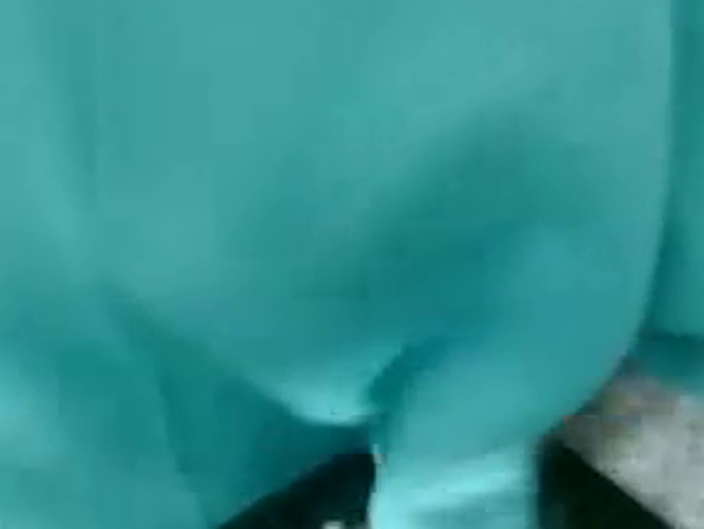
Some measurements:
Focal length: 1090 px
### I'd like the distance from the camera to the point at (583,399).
approximately 0.113 meters

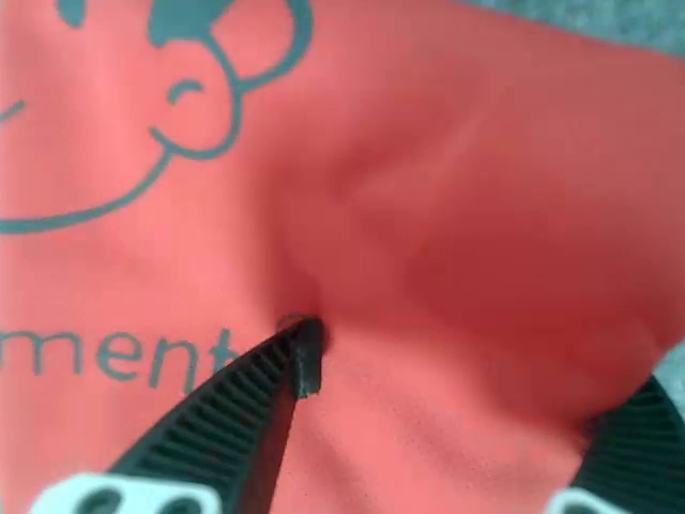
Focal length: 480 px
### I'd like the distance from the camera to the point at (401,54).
approximately 0.106 meters

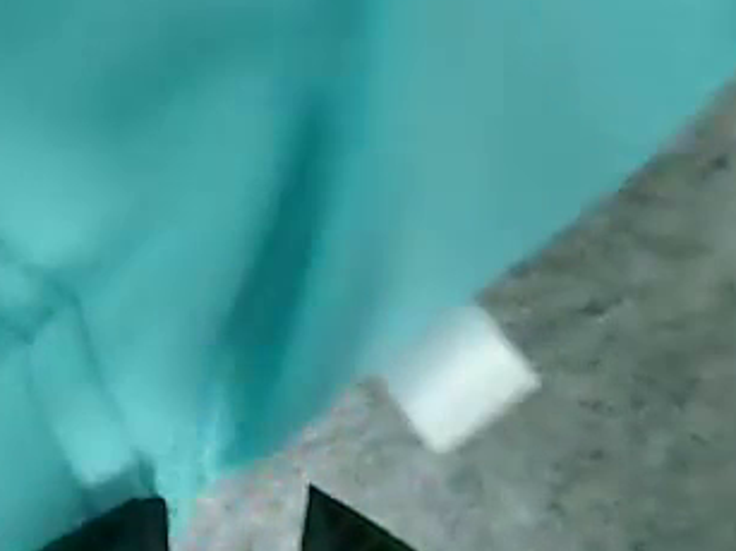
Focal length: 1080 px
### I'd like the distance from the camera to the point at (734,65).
approximately 0.132 meters

